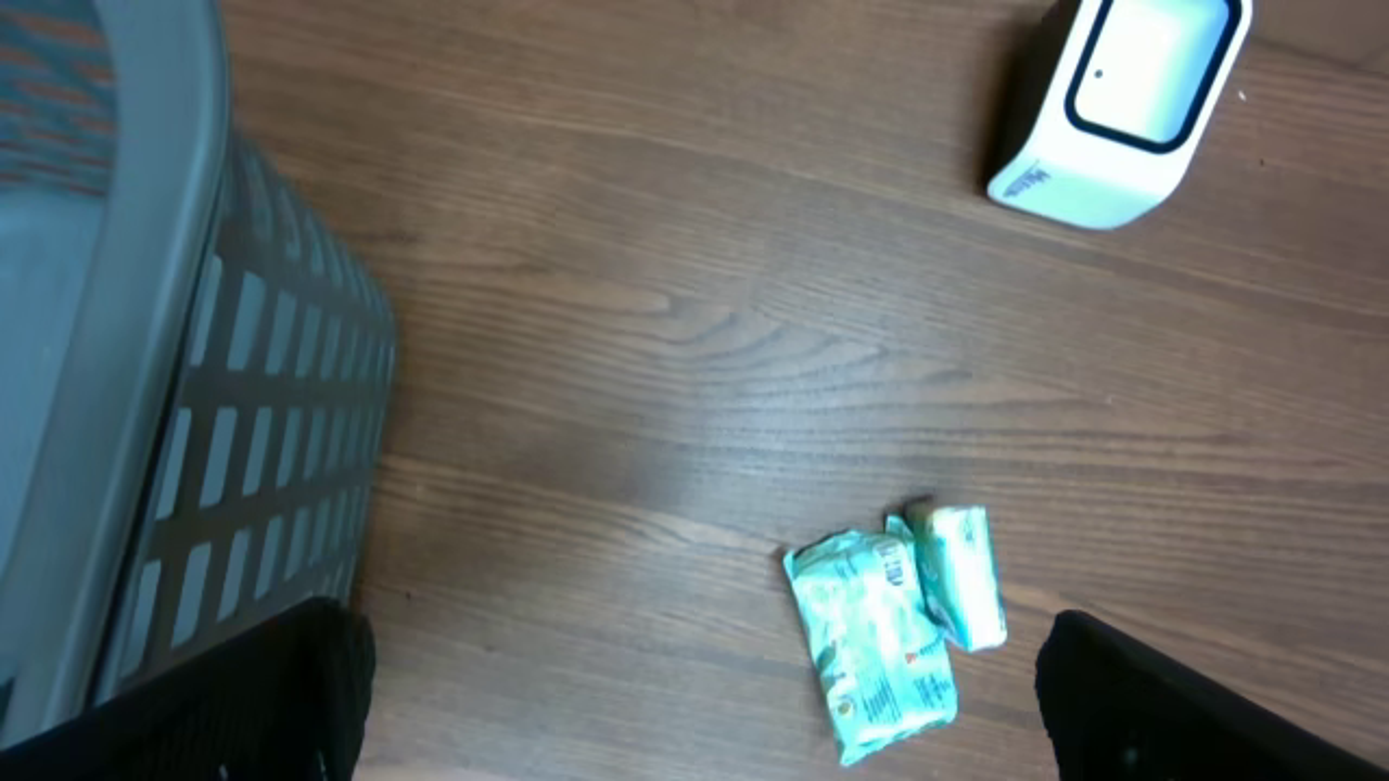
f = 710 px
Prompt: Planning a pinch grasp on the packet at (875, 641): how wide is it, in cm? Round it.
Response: Approximately 7cm.

